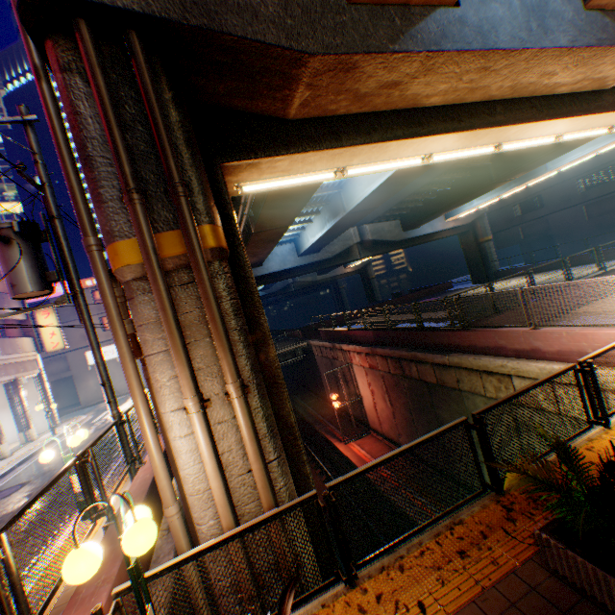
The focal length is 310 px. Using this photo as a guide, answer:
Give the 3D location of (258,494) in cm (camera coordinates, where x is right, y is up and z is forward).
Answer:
(-70, -263, 433)

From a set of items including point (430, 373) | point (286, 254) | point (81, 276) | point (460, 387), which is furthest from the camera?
point (81, 276)

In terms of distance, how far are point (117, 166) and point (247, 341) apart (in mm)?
2764

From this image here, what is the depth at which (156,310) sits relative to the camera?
13.5ft

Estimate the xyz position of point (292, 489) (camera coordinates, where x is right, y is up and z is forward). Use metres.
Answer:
(-0.22, -2.72, 4.59)

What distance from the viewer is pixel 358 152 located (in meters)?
6.39

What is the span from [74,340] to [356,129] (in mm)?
36963

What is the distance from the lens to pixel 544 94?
7.67 metres

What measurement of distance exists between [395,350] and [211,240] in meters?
12.6

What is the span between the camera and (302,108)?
17.8ft

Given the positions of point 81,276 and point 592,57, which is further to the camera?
point 81,276

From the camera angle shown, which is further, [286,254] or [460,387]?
[286,254]

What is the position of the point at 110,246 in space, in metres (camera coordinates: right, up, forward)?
(-2.55, 0.79, 3.98)

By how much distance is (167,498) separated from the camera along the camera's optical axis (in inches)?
172

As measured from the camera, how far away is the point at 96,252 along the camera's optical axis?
4336 mm

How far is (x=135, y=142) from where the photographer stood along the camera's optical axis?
4070mm

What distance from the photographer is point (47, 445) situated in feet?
59.6

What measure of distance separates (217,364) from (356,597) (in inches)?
128

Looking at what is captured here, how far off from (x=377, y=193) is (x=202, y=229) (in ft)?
41.6

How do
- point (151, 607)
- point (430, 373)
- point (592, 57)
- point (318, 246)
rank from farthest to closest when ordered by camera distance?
point (318, 246) → point (430, 373) → point (592, 57) → point (151, 607)

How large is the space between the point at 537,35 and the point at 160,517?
465 inches

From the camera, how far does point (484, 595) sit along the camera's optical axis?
10.7ft

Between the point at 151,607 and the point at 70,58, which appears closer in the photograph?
the point at 151,607
